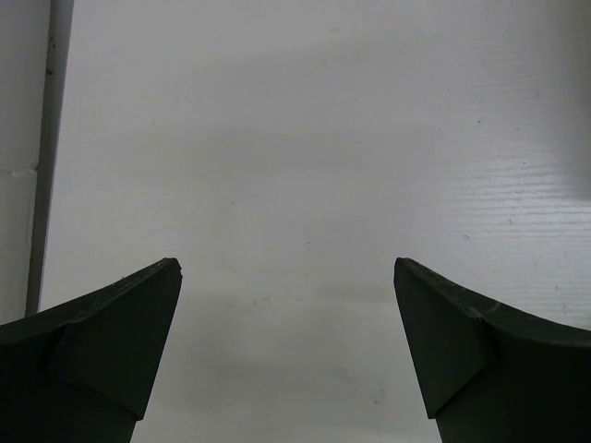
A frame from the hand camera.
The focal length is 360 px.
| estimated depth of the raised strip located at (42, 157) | 16.0 inches |
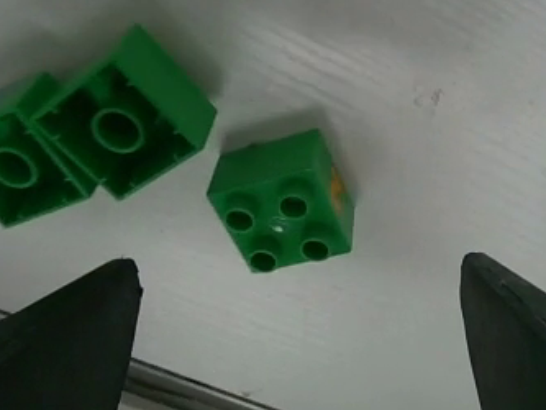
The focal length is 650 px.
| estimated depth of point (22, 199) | 7.4 inches |
